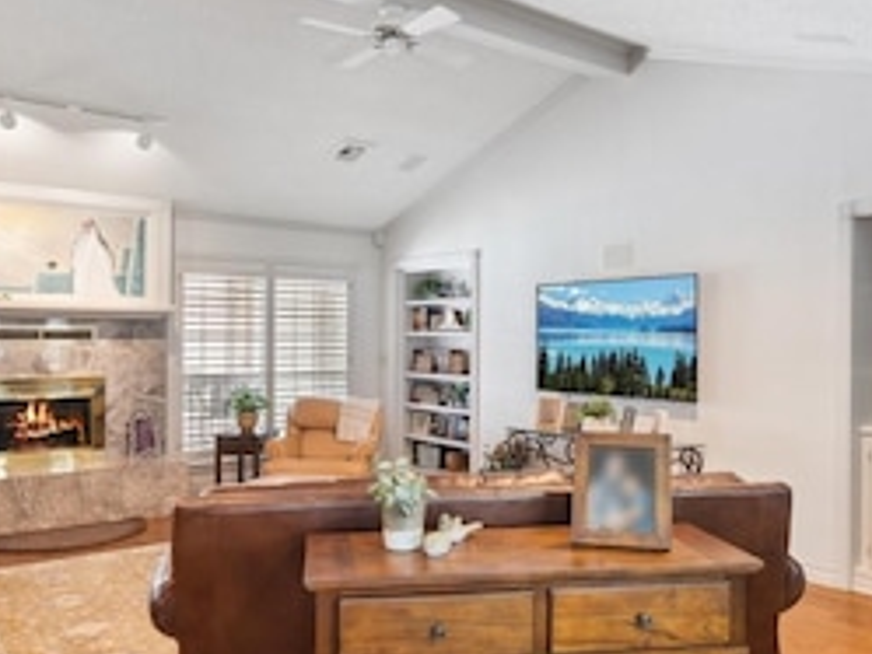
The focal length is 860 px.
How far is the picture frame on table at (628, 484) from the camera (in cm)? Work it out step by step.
Edges: (621, 432), (621, 548)
Physical span ≈ 31.6 cm
Span in pixels = 548 − 432 = 116 px
Depth = focal length × physical span ÷ span in pixels = 860 × 31.6 ÷ 116 = 234.3 cm
